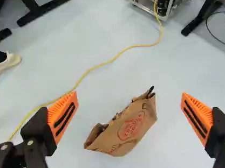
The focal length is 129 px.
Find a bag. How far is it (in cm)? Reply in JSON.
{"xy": [130, 129], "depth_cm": 65.1}
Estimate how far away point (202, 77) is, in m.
0.934
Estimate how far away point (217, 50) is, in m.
1.028
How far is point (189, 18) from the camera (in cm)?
118.9
